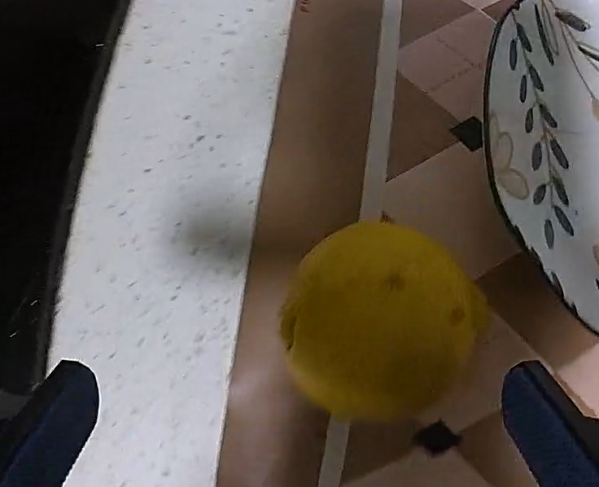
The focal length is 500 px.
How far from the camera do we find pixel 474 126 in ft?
0.626

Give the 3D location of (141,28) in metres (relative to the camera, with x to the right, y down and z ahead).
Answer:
(-0.080, -0.108, 0.227)

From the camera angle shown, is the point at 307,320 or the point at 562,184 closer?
the point at 307,320

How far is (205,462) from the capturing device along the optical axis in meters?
0.190

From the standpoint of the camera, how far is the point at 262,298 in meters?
0.195

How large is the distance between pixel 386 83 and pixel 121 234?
0.433 ft

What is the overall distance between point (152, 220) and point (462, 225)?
0.422 ft

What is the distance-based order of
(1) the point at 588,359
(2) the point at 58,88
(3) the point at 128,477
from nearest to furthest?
(1) the point at 588,359, (3) the point at 128,477, (2) the point at 58,88

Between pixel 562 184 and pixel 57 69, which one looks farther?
pixel 57 69

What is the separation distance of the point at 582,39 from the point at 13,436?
0.234m

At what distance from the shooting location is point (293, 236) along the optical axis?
19.7 cm

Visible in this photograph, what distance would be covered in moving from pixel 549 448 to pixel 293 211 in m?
0.135

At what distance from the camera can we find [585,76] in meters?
0.176

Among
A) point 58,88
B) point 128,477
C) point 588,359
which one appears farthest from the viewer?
point 58,88

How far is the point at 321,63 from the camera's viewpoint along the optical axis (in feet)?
0.673

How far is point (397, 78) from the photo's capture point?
0.199m

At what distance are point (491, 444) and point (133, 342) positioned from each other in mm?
152

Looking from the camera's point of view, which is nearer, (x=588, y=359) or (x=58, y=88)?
(x=588, y=359)

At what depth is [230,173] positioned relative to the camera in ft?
0.677

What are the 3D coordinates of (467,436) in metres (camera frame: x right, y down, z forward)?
(0.064, 0.074, 0.174)

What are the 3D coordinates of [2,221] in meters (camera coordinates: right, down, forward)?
(-0.150, -0.009, 0.220)

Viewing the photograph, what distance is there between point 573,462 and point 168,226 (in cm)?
17.6

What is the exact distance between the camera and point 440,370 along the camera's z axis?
13.5 centimetres
